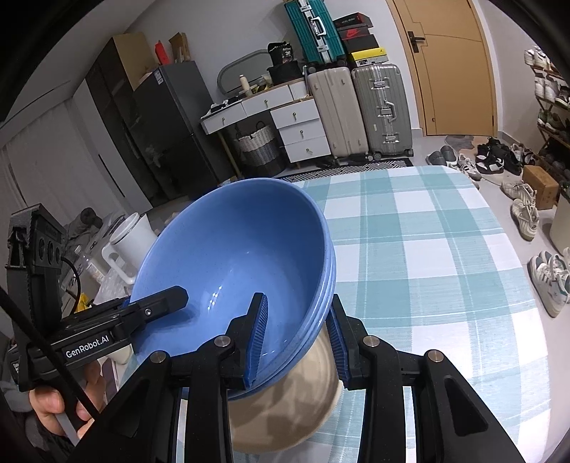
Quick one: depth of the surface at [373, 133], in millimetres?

1562

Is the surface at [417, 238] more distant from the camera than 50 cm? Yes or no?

no

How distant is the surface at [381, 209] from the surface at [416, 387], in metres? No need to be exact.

0.42

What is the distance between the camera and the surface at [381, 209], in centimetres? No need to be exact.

44

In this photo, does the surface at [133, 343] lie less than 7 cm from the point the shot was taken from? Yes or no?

no

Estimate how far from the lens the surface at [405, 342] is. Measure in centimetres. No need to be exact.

24

